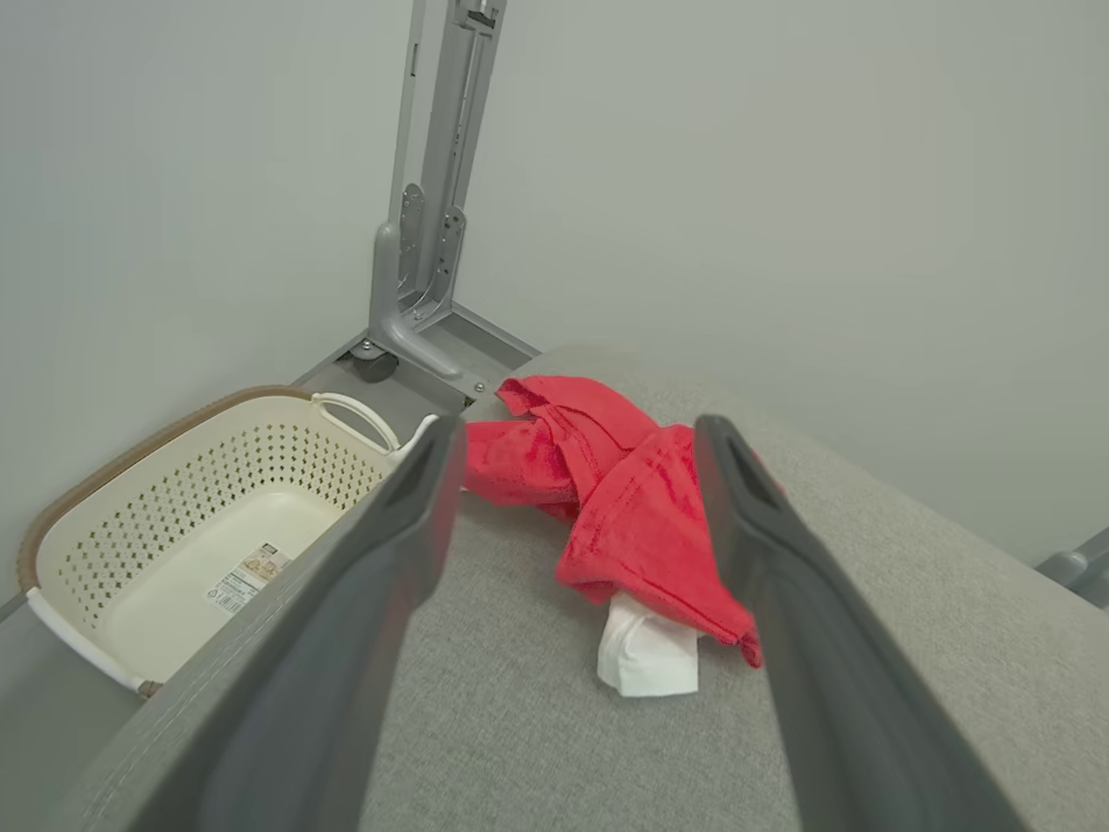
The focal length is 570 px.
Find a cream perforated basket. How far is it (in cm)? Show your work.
Pixel: (214, 502)
Edge pixels: (141, 443), (256, 567)
Size in the image = √((256 − 141)² + (567 − 443)²) = 169 px
Physical size ≈ 16.3 cm
Distance from the camera = focal length × physical size / size in the image = 570 × 16.3 / 169 = 55.0 cm
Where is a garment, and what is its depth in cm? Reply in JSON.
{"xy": [581, 462], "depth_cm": 30.5}
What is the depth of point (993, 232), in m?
0.582
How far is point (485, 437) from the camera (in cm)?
31.2
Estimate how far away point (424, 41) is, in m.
0.650
